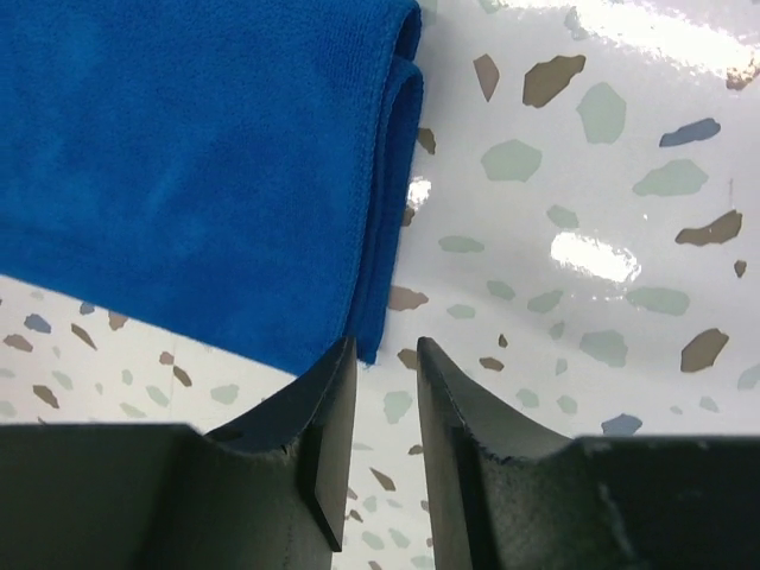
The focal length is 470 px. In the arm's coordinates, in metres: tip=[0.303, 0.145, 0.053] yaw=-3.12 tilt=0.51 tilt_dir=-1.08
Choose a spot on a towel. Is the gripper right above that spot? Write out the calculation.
Towel: pixel (207, 169)
Going straight down, the gripper lands at: (414, 290)
Error right in the picture ≈ -0.080 m
Error up in the picture ≈ 0.047 m
Picture right, in the arm's axes = (cos(yaw), sin(yaw)) = (cos(-3.12), sin(-3.12)) = (-1.000, -0.022)
Picture up, in the arm's axes = (-sin(yaw), cos(yaw)) = (0.022, -1.000)
Move = error right × picture right + error up × picture up = -0.080 × (-1.000, -0.022) + 0.047 × (0.022, -1.000) = (0.081, -0.045) m
New position = tip + move = (0.303, 0.145) + (0.081, -0.045) = (0.384, 0.100) m
Length of the move = √(0.081² + (-0.045)²) = 0.093 m
Lined up (within 0.02 m)? 0.093 ≥ 0.02, so no
